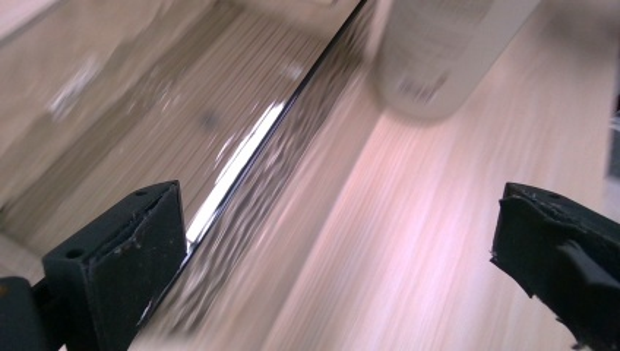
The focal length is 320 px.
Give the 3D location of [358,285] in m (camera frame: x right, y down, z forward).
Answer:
(0.029, 0.066, 0.191)

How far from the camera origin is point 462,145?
242 millimetres

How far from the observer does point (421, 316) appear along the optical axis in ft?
0.607

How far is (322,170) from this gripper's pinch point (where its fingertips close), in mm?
113

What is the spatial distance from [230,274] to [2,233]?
0.470 feet

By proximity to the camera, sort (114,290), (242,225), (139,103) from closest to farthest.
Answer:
(114,290), (242,225), (139,103)

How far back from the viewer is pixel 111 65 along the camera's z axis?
229mm

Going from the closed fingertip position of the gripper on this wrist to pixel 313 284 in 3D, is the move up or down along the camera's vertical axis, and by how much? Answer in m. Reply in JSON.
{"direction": "down", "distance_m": 0.058}

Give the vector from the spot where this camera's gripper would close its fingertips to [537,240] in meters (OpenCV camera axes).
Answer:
(0.045, 0.008, -0.038)

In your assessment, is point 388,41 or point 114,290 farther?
point 388,41

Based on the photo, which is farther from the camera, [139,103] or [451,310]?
[139,103]

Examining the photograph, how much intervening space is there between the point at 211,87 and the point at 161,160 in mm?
71

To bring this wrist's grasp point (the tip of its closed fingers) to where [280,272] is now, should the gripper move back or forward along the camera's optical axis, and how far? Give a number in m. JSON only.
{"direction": "forward", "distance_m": 0.079}

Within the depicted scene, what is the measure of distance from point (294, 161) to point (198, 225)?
0.076 m

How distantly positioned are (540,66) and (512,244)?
0.283 metres

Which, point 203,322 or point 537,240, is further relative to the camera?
point 203,322

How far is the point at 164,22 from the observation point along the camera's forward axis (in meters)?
0.253

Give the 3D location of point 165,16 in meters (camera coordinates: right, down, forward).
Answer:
(-0.115, -0.127, 0.251)

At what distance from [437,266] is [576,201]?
0.122m

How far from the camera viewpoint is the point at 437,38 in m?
0.186

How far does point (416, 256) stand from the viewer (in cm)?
20.1

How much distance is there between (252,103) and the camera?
246 mm

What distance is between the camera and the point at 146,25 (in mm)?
240

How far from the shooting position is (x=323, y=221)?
20.9 cm

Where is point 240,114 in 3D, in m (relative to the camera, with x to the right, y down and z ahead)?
(-0.053, -0.046, 0.240)

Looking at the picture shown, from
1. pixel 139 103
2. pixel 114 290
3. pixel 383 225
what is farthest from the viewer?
pixel 139 103

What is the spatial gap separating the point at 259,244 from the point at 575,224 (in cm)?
16.3
